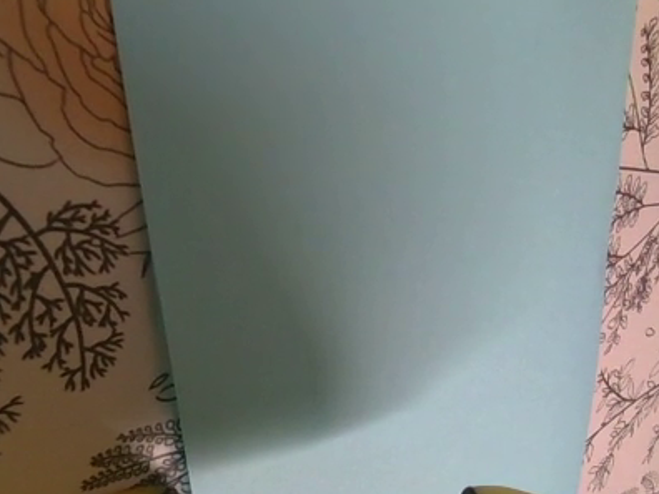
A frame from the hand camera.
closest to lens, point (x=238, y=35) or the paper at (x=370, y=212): Point (x=238, y=35).
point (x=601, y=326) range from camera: 15.6 cm.
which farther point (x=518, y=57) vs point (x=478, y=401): Point (x=478, y=401).
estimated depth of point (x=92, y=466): 8.2 cm.
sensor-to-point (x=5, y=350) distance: 7.0 cm.
